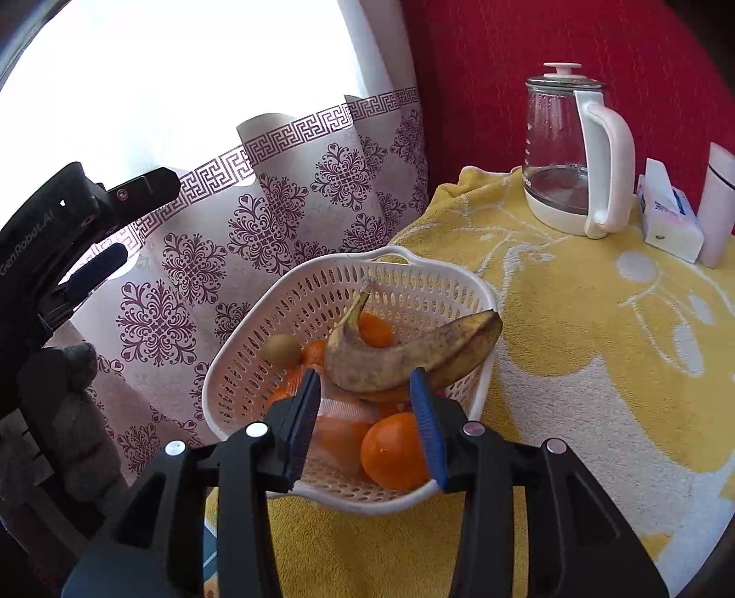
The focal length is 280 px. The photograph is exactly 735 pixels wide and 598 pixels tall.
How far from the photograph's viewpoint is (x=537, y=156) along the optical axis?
10.06 inches

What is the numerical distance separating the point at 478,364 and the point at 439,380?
0.82 inches

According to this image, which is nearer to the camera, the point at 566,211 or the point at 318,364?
the point at 318,364

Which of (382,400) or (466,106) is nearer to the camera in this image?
(382,400)

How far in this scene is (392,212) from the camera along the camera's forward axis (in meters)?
0.722

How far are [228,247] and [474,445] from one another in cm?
44.4

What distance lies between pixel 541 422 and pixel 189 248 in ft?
1.649

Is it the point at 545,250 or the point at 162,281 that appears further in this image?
the point at 162,281

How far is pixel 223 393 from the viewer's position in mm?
165

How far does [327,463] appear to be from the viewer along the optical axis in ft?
0.437

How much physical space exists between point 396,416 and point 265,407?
111 millimetres

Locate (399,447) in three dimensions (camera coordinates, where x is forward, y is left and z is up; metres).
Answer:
(0.111, -0.015, -0.062)

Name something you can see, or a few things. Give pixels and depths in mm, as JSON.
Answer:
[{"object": "yellow cloth", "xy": [597, 368], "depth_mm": 156}, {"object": "kiwi", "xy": [284, 348], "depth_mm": 193}, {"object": "banana", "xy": [404, 352], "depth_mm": 136}, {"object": "kettle", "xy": [570, 152], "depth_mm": 217}, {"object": "basket", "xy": [478, 295], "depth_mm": 167}]

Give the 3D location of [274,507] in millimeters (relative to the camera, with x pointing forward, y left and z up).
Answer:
(148, 61, -138)

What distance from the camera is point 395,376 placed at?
13.2cm

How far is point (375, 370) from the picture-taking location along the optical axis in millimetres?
140

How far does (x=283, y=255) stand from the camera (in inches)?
16.80

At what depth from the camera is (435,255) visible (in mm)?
297
